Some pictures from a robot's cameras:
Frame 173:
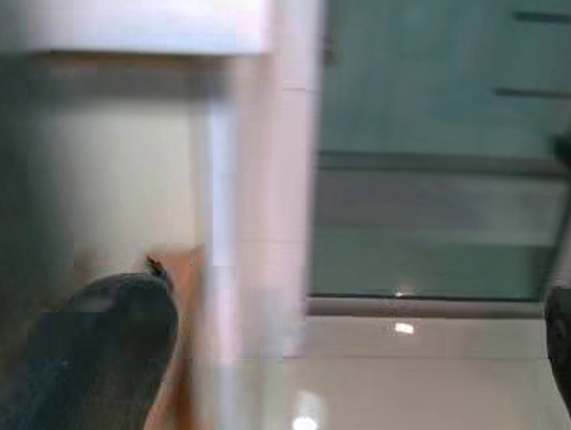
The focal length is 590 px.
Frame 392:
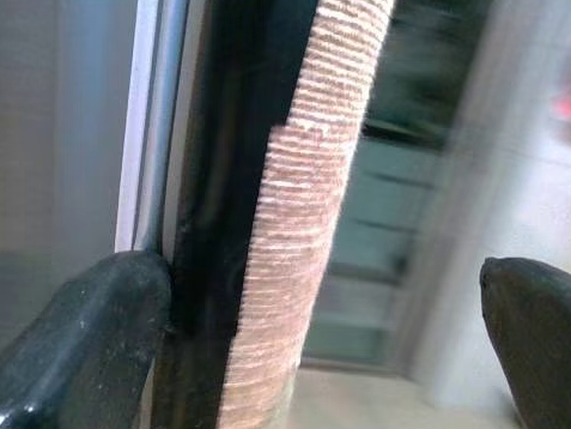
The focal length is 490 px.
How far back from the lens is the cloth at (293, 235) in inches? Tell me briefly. Depth: 3.5 inches.
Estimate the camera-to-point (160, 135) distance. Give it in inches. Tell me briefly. It's 3.6 inches away.
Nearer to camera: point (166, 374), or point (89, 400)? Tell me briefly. Looks like point (89, 400).
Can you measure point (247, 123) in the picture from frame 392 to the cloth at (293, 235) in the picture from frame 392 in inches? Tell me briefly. It's about 0.9 inches.
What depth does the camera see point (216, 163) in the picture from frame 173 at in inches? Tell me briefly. That's 15.6 inches.
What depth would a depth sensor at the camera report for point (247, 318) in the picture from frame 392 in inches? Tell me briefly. Looks like 3.5 inches.
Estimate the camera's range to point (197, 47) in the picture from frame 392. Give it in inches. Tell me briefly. It's roughly 3.1 inches from the lens.
